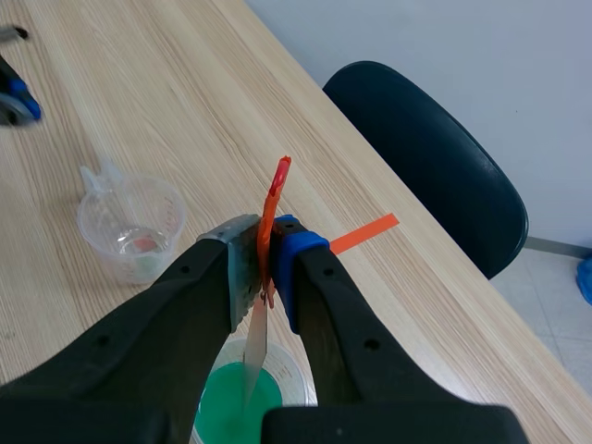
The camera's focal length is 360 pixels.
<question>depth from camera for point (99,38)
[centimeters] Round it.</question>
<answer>58</answer>
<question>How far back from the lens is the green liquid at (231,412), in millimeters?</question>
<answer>334</answer>
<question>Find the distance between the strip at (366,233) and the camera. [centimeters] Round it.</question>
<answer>51</answer>
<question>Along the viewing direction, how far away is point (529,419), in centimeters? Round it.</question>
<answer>42</answer>
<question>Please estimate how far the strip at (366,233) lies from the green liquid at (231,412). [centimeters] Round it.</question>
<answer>28</answer>
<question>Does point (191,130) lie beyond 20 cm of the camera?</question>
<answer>yes</answer>
